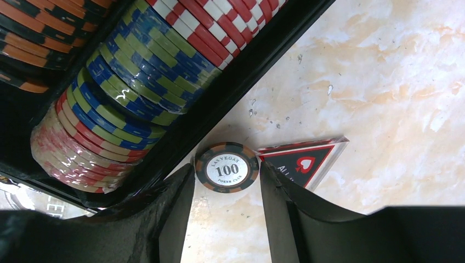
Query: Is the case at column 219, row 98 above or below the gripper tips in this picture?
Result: Above
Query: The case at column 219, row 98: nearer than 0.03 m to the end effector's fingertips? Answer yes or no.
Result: No
